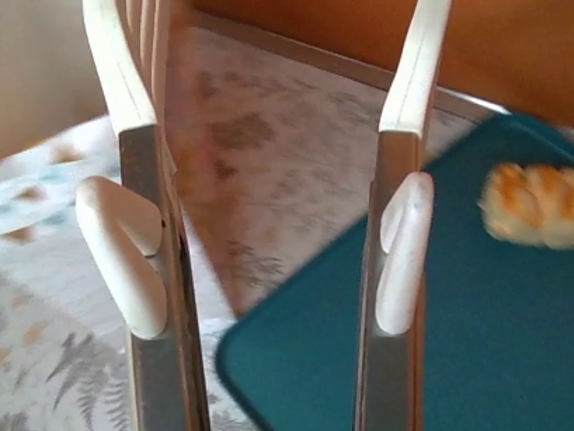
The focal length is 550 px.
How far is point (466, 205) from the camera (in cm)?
49.0
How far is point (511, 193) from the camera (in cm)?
43.9
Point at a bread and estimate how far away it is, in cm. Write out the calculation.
Position in the image: (541, 205)
Opposite edges: (554, 248), (563, 168)
Apparent size = sqrt((563 - 554)^2 + (248 - 168)^2) = 81 px
Physical size: about 6.4 cm
Distance from the camera = focal length * physical size / apparent size = 550 * 6.4 / 81 = 43.5 cm
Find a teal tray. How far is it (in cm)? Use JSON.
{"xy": [559, 350], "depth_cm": 42.5}
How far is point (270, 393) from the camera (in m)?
0.443
